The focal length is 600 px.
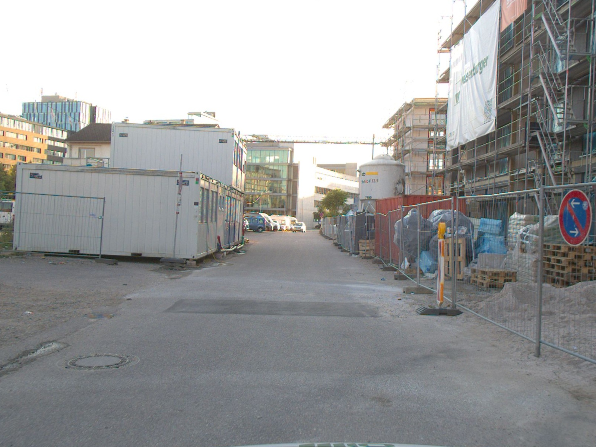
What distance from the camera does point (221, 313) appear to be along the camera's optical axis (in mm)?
10211

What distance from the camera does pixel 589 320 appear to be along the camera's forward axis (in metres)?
9.71

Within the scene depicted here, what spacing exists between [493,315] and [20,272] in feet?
37.5

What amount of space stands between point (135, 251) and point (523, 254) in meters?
12.3

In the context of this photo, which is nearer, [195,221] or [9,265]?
[9,265]

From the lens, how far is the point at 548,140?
76.4 ft

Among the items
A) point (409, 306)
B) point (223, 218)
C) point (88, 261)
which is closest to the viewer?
point (409, 306)

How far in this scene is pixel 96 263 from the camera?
62.9ft

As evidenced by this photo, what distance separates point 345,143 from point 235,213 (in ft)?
32.9

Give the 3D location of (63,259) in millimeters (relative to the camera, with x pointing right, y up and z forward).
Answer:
(-7631, -1108, 19797)

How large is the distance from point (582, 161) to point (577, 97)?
2.38m

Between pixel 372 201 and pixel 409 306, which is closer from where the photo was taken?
pixel 409 306

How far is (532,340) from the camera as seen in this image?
7.65 m

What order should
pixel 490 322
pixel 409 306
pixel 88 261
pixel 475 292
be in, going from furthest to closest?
1. pixel 88 261
2. pixel 475 292
3. pixel 409 306
4. pixel 490 322

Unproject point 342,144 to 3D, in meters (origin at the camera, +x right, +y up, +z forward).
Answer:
(2.84, 4.84, 38.50)

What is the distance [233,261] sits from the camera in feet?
79.8

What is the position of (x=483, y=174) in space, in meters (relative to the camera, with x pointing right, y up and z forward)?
(10.11, 2.53, 32.44)

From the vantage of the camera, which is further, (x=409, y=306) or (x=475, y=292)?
(x=475, y=292)

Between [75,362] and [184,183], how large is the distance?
13961mm

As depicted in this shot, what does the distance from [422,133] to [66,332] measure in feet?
165

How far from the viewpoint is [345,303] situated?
1172cm

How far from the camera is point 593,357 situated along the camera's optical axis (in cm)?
622

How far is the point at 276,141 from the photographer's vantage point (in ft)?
126
